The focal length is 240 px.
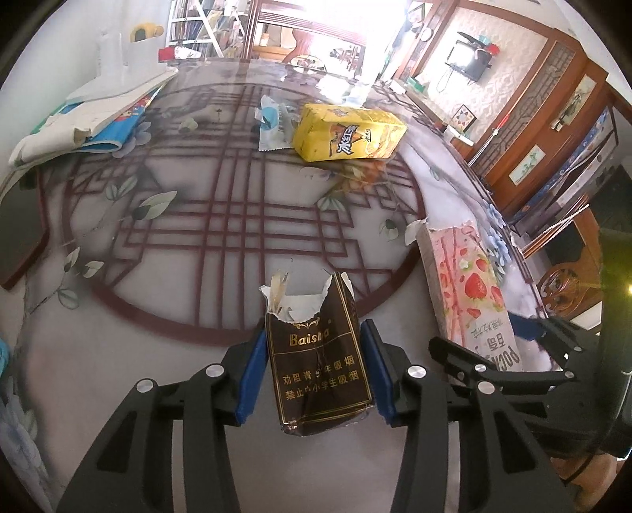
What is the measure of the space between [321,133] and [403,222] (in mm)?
122

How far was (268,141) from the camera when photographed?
0.23 metres

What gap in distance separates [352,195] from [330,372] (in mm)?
178

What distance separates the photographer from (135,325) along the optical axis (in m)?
0.12

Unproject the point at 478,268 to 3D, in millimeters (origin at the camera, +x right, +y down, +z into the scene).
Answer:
(130, 2, 162)

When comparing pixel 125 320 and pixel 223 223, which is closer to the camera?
pixel 125 320

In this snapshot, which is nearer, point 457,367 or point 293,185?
point 457,367

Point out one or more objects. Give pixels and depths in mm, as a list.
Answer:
- blue-white wrapper (271, 122): 221 mm
- torn brown cigarette pack (316, 367): 107 mm
- yellow snack box (348, 134): 230 mm

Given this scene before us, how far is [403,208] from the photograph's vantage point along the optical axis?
0.25 m

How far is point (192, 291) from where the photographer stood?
141 millimetres

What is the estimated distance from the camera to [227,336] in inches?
5.31

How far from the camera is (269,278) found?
0.534ft

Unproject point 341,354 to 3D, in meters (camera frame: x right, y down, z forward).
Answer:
(0.012, 0.040, 0.106)

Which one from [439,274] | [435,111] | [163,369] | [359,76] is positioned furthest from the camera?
[435,111]

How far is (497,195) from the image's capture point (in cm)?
185.6

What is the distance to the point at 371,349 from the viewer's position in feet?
0.31

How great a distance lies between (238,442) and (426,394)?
0.10 meters

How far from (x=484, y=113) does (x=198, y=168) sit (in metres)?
3.03
